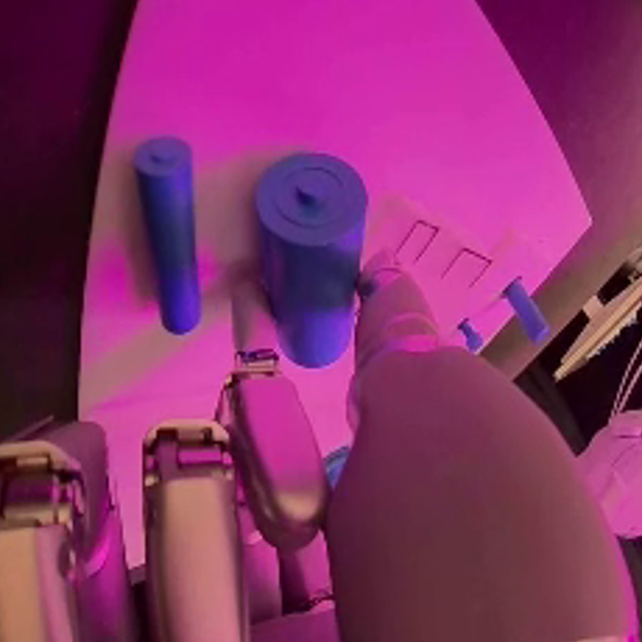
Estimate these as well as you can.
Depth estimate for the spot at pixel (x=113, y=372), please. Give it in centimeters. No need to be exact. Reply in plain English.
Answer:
The depth of the spot at pixel (x=113, y=372) is 13 cm.
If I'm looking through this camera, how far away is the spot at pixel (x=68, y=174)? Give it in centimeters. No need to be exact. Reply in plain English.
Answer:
The spot at pixel (x=68, y=174) has a depth from the camera of 9 cm.
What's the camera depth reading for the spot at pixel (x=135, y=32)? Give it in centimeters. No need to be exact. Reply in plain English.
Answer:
The estimated depth of the spot at pixel (x=135, y=32) from the camera is 7 cm.
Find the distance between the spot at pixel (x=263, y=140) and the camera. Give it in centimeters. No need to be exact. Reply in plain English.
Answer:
The spot at pixel (x=263, y=140) is at a depth of 11 cm.
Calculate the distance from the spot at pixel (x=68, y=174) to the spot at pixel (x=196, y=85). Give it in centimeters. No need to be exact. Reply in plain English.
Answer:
A string stretched from the spot at pixel (x=68, y=174) to the spot at pixel (x=196, y=85) would measure 4 cm.
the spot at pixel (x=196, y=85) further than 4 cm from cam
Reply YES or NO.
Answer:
YES
